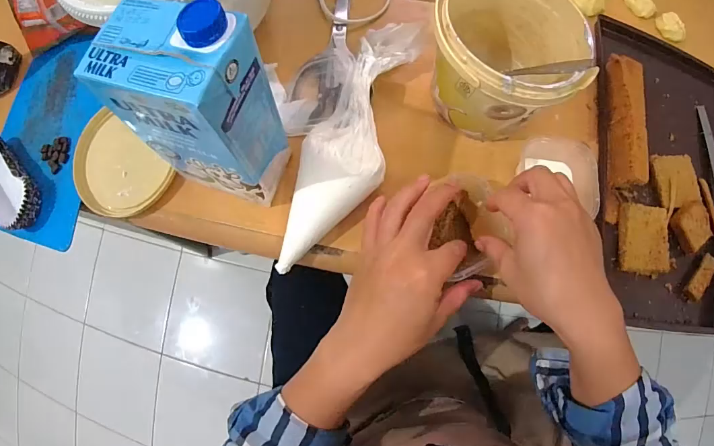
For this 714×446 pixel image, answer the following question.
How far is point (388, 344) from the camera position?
10.88 inches

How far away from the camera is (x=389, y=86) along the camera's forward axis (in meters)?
0.392

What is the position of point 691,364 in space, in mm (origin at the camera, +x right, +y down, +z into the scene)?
(1076, 481, 966)

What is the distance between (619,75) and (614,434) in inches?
13.85

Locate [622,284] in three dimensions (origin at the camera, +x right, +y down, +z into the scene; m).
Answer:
(0.262, 0.064, 0.348)

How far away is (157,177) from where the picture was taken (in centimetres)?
36.6

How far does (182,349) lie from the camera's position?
1016 mm

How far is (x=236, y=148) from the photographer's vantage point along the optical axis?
9.41 inches

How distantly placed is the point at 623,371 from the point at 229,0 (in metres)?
0.391

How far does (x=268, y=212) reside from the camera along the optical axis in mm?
369

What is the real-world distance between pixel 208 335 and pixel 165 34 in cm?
98.0

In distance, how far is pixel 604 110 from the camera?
372 millimetres

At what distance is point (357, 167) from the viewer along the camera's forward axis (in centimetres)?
32.8

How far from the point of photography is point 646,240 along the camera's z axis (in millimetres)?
339

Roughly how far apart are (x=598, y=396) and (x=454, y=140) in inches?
10.25

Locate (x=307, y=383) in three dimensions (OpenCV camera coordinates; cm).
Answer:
(-4.0, 12.2, 29.8)
